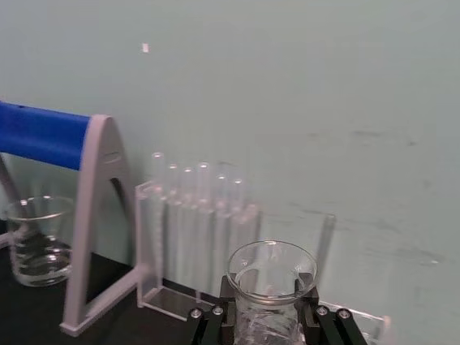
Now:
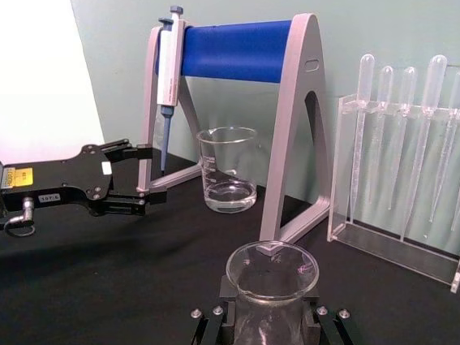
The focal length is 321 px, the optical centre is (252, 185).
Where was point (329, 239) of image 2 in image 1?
[140, 306]
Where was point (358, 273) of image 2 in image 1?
[157, 339]
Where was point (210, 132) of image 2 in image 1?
[23, 203]
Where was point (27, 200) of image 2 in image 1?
out of view
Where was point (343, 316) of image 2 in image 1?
on the gripper
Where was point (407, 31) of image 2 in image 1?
[194, 133]
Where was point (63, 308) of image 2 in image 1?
out of view
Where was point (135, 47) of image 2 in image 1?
out of view
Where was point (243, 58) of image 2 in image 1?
[49, 143]
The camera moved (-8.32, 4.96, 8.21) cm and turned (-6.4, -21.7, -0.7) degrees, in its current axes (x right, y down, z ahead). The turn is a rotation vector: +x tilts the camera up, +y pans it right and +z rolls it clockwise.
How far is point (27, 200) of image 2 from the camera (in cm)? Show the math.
Same point in image 1: out of view, so can't triangulate
Depth by eye: about 29.7 cm
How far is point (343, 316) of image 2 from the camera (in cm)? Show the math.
Same point in image 1: it moves with the camera, so can't triangulate
Depth by eye: about 13.9 cm
